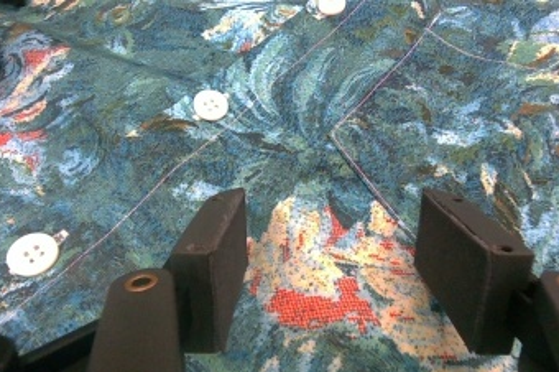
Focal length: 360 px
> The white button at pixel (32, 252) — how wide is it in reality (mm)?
15mm.
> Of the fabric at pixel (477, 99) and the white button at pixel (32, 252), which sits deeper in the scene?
The fabric.
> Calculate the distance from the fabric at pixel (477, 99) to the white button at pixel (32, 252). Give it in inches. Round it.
7in.
